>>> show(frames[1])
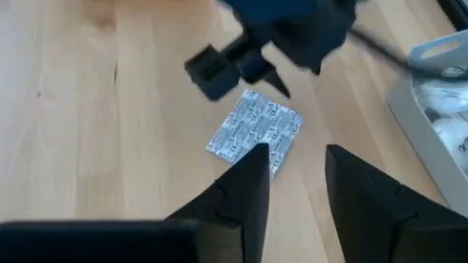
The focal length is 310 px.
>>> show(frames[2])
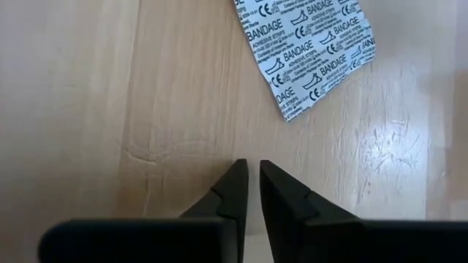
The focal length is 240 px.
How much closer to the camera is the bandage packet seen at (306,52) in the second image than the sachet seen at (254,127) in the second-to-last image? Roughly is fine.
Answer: 23 centimeters
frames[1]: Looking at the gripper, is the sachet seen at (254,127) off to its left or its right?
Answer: left
